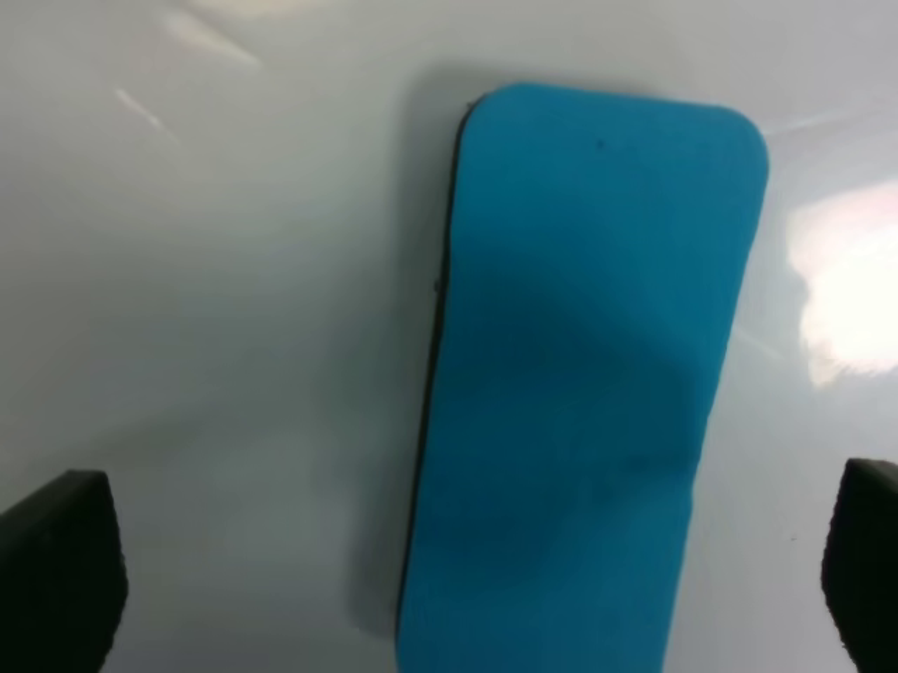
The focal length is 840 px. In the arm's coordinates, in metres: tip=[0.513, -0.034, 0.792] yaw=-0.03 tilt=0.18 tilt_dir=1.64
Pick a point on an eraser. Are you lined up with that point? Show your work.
Eraser: pixel (590, 380)
Spot straight below the gripper: (475, 490)
Gap right in the picture ~ 0.019 m
Gap up in the picture ~ 0.020 m
Picture right, in the arm's axes = (cos(yaw), sin(yaw)) = (cos(-0.03), sin(-0.03)) = (1.000, -0.030)
Picture up, in the arm's axes = (-sin(yaw), cos(yaw)) = (0.030, 1.000)
Move = gap right * picture right + gap up * picture up = 0.019 * (1.000, -0.030) + 0.020 * (0.030, 1.000) = (0.020, 0.019) m
New position = tip + move = (0.513, -0.034) + (0.020, 0.019) = (0.533, -0.015) m
Distance to move = sqrt(0.020**2 + 0.019**2) = 0.028 m
Lined up (within 0.02 m)? 0.028 >= 0.02, so no
